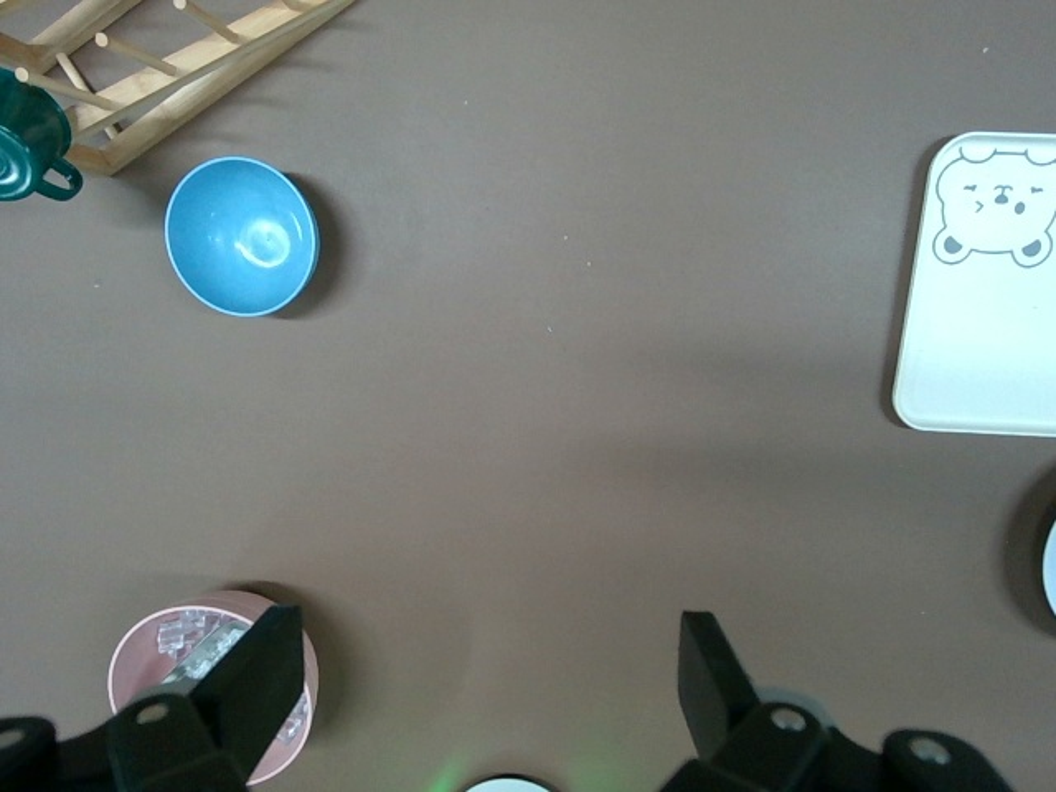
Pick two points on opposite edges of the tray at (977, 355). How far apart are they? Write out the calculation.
Real size: about 27.1 cm
Opposite edges: (974, 132), (974, 431)
Apparent size = 431 - 132 = 299 px
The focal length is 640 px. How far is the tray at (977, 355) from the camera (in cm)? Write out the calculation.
Depth = focal length * real size / apparent size = 640 * 27.1 / 299 = 58.0 cm
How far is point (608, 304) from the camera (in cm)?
60.5
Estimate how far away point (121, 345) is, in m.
0.64
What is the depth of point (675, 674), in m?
0.68
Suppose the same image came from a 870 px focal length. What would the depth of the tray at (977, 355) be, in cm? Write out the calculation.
Depth = focal length * real size / apparent size = 870 * 27.1 / 299 = 78.9 cm
